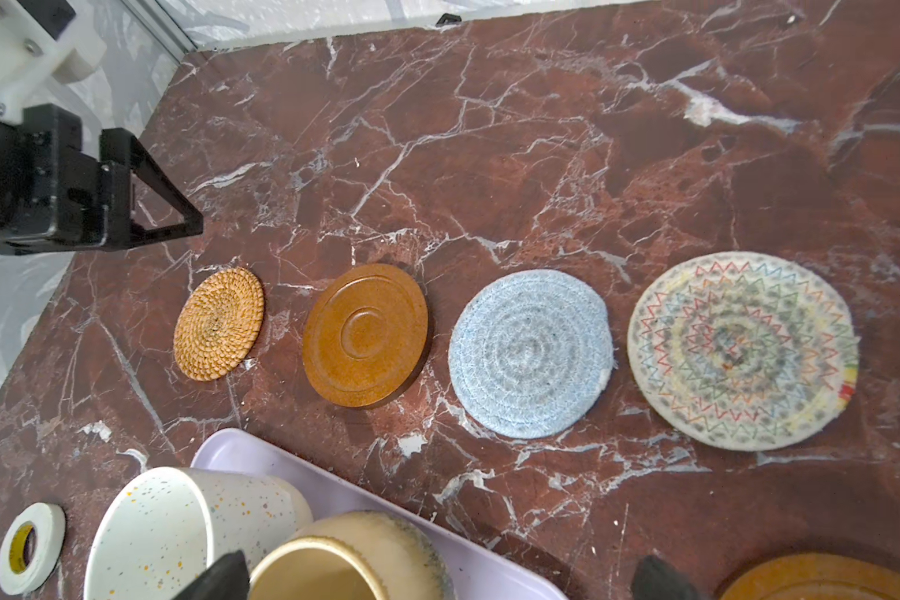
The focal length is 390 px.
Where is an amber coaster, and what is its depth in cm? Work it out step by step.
Pixel: (365, 338)
Opposite edges: (349, 406), (384, 264)
Size in the image = √((384 − 349)² + (406 − 264)²) = 146 px
Real size ≈ 10.7 cm
Depth = focal length × real size / size in the image = 390 × 10.7 / 146 = 28.6 cm
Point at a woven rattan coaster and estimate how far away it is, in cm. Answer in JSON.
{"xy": [219, 321], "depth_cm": 36.9}
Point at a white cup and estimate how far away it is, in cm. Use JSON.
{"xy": [181, 516], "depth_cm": 24.9}
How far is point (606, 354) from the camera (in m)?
0.24
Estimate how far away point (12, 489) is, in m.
0.41
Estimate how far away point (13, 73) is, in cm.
21.5
